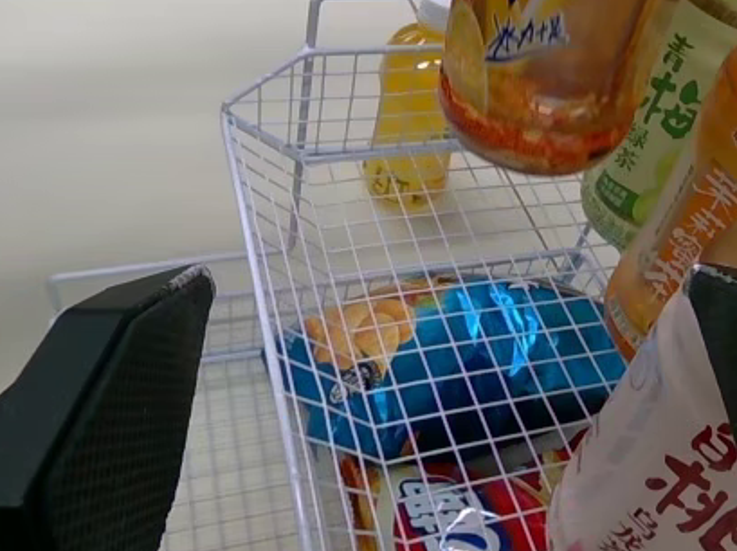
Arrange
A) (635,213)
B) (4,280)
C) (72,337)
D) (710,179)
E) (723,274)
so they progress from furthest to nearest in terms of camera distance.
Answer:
(4,280)
(635,213)
(710,179)
(723,274)
(72,337)

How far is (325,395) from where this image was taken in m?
0.319

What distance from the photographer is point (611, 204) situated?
30.0 cm

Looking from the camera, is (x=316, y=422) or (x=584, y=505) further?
(x=316, y=422)

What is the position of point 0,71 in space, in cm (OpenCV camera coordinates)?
(-28.8, -16.0, 54.8)

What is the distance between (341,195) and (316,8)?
258 mm

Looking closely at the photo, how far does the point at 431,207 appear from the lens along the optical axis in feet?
1.681

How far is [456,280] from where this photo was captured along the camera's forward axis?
13.65 inches

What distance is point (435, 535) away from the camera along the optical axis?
26.8 centimetres

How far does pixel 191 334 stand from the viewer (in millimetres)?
98

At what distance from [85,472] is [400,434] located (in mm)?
247

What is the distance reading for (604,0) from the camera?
0.563 feet

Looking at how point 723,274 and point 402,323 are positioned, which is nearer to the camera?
point 723,274

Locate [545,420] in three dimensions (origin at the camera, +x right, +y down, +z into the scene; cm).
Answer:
(8.3, 6.8, 33.4)

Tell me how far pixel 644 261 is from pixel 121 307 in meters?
0.222

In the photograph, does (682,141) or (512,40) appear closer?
(512,40)

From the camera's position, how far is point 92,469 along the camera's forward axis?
0.066 m

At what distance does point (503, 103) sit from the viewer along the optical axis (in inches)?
7.87

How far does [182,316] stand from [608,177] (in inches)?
9.61

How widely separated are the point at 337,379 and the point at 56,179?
0.293 meters

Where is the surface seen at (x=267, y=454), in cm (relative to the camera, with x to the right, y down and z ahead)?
(-5.4, 9.6, 39.0)

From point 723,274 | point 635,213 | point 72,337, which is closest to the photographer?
point 72,337

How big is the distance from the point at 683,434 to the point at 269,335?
11.9 cm
